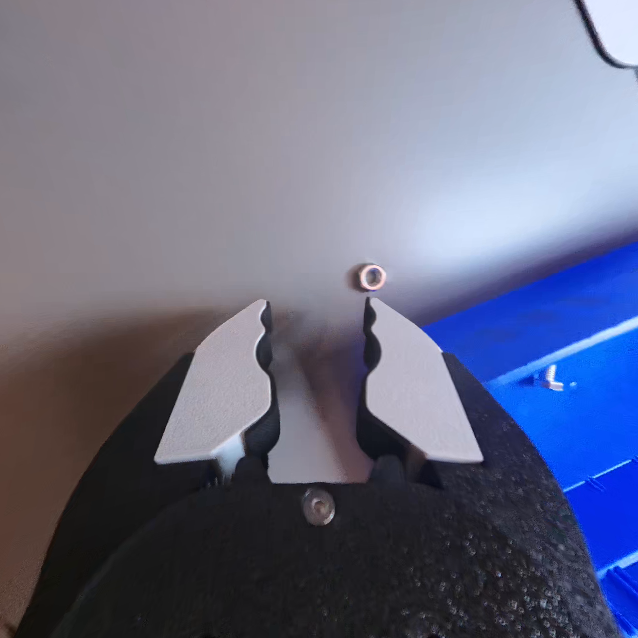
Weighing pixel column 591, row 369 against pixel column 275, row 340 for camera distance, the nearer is pixel column 275, row 340.
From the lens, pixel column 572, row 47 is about 0.17 m away.
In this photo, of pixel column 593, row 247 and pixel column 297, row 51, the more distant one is pixel column 593, row 247.
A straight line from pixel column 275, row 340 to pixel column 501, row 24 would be 0.24 m long.
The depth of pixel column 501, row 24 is 0.16 m.
